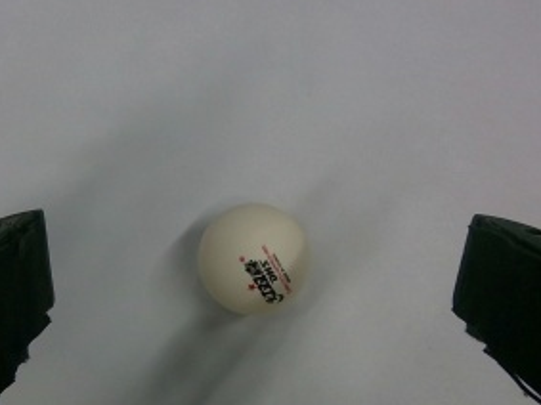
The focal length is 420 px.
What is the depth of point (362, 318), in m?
0.164
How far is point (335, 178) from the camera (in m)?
0.180
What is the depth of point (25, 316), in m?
0.078
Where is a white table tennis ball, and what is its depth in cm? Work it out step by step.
Position in the image: (255, 249)
Endpoints: (197, 259), (308, 259)
Apparent span = 308 - 197 = 111 px
Real span ≈ 3.7 cm
Distance = focal length * real span / apparent span = 420 * 3.7 / 111 = 14.0 cm
